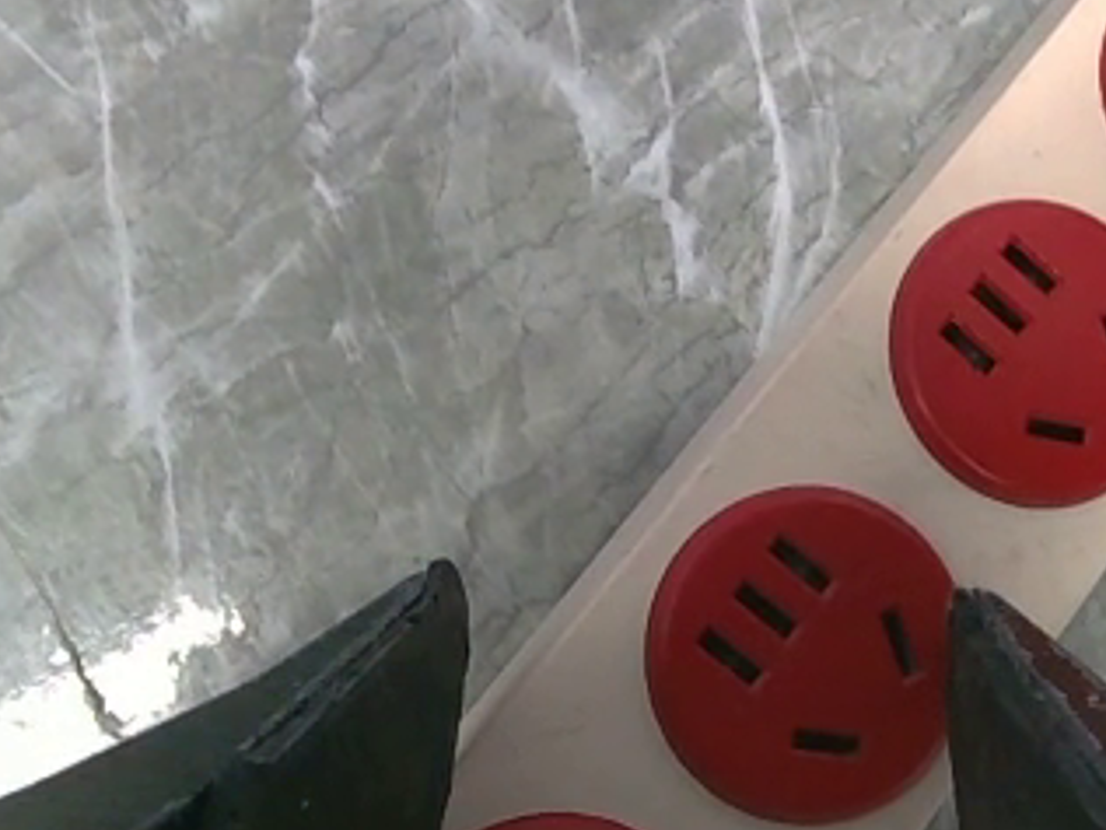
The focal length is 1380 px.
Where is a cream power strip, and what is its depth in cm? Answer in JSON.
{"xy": [705, 765], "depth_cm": 14.6}
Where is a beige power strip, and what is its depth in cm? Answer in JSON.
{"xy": [565, 737], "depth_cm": 14.5}
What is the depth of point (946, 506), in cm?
15.8
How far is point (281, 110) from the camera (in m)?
0.173
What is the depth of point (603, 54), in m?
0.185
